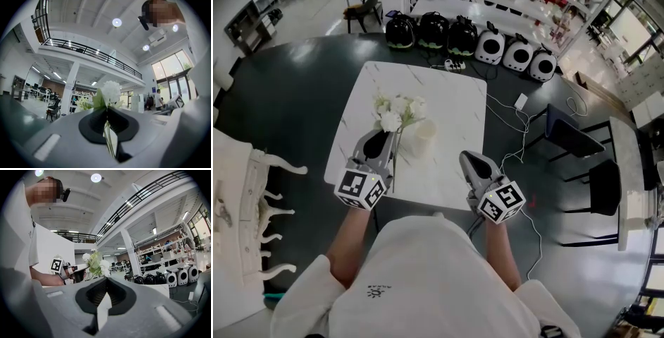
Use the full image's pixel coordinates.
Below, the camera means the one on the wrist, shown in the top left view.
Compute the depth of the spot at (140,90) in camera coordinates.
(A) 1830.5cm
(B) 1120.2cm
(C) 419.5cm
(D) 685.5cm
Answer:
C
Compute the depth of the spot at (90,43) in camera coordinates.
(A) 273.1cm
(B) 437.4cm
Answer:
B
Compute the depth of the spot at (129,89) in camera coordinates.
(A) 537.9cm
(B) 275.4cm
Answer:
A
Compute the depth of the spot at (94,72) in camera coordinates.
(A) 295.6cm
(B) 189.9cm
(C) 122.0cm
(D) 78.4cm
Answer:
A
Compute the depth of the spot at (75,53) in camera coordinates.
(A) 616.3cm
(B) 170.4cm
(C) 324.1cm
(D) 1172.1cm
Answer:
B
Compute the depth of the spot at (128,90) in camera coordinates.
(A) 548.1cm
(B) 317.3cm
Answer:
A
